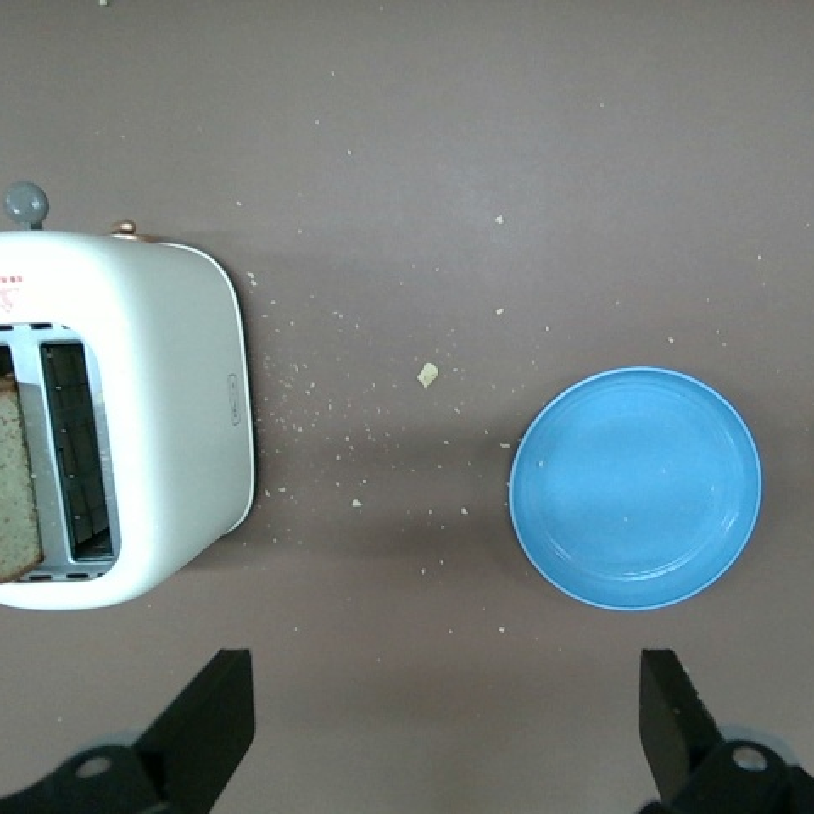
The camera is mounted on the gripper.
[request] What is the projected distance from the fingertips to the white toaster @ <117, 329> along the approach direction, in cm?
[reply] Looks like 20.5 cm.
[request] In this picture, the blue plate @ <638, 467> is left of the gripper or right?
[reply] The answer is right.
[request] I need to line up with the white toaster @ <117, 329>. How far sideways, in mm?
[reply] 196 mm left, more or less.
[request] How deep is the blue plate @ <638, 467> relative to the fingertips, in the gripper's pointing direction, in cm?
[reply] The blue plate @ <638, 467>: 36.7 cm.
